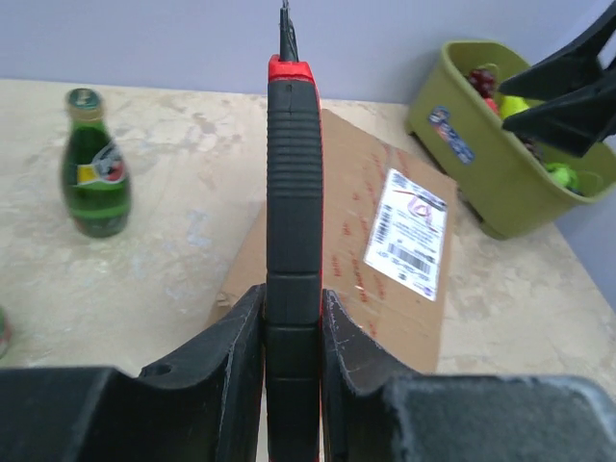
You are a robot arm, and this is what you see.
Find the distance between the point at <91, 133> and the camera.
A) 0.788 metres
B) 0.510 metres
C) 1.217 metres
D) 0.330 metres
D
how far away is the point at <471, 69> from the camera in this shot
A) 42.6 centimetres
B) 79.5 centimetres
B
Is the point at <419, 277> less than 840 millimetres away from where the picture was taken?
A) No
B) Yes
B
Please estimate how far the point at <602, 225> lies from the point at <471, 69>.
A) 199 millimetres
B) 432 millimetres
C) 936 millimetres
B
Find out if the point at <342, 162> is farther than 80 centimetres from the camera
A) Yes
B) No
B
